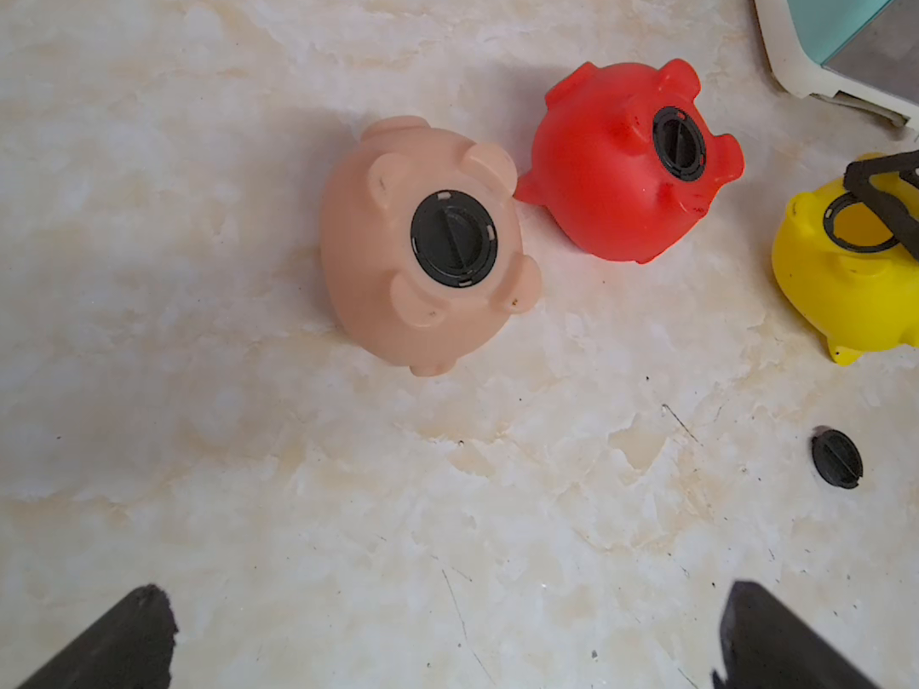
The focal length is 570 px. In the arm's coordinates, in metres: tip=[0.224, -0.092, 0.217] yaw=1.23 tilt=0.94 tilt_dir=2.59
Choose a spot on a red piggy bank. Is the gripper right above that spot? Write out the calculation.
Red piggy bank: at (630, 163)
Spot straight below the gripper: (325, 596)
Gap right in the picture ≈ 0.141 m
Gap up in the picture ≈ 0.204 m
Picture right, in the arm's axes = (cos(yaw), sin(yaw)) = (cos(1.23), sin(1.23)) = (0.334, 0.942)
Picture up, in the arm's axes = (-sin(yaw), cos(yaw)) = (-0.942, 0.334)
Move = gap right · picture right + gap up · picture up = 0.141 · (0.334, 0.942) + 0.204 · (-0.942, 0.334) = (-0.145, 0.201) m
Goal = tip + move = (0.224, -0.092) + (-0.145, 0.201) = (0.079, 0.109) m
Length of the move = √((-0.145)² + 0.201²) = 0.248 m
Lined up (within 0.02 m)? 0.248 ≥ 0.02, so no
